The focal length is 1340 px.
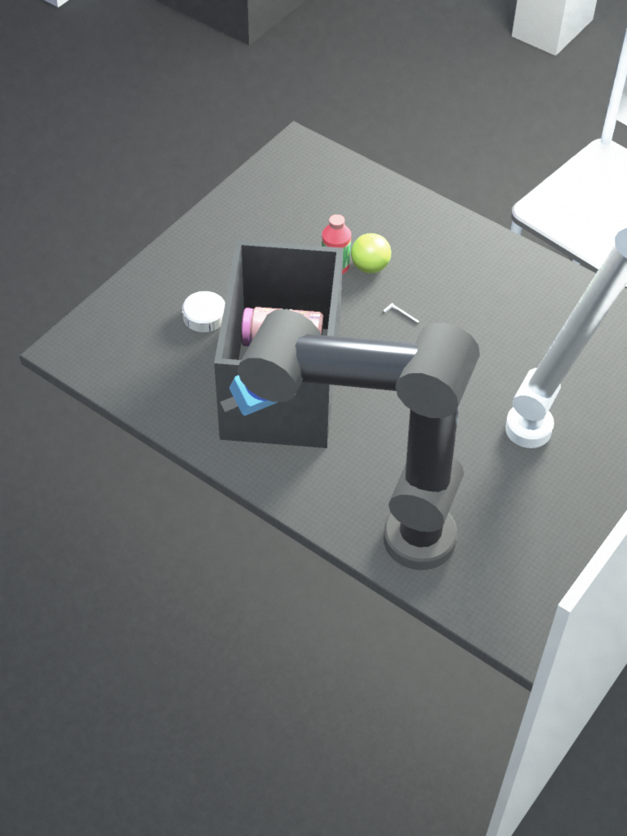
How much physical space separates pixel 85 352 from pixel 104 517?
2.944 feet

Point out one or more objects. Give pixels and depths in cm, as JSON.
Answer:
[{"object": "can", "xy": [203, 311], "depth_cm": 262.8}]

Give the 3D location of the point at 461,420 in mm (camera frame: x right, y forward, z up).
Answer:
(278, 2516, -4)

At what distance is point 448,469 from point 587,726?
3.931 ft

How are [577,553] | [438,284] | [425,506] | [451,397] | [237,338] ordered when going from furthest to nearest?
1. [438,284]
2. [237,338]
3. [577,553]
4. [425,506]
5. [451,397]

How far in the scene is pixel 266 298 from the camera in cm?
259.1

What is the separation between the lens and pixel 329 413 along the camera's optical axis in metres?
2.440

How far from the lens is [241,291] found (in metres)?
2.544

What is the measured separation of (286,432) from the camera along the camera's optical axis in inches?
96.22

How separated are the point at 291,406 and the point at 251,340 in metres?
0.158

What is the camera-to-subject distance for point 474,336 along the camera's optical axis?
2643 mm

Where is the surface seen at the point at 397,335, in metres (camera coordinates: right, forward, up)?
(0.167, 2.642, 0.162)

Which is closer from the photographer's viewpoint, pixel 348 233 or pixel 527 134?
pixel 348 233

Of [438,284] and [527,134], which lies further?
[527,134]

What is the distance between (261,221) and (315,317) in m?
0.470

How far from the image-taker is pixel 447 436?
2065 mm

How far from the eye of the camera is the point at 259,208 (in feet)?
9.377

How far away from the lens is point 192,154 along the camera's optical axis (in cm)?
425.9
